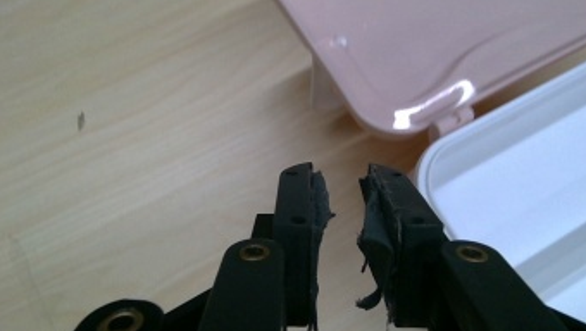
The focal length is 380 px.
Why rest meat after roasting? Resting lets the juices settle back through the meat, so it stays moist when cut.
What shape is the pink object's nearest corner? It is rounded.
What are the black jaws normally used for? Gripping and picking up objects
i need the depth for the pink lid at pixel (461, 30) 234 mm
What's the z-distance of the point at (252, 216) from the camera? 293 mm
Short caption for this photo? Gripper above a pink and white container
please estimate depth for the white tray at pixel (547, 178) 194 mm
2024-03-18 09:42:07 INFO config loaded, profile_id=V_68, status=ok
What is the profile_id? The profile_id is V_68.
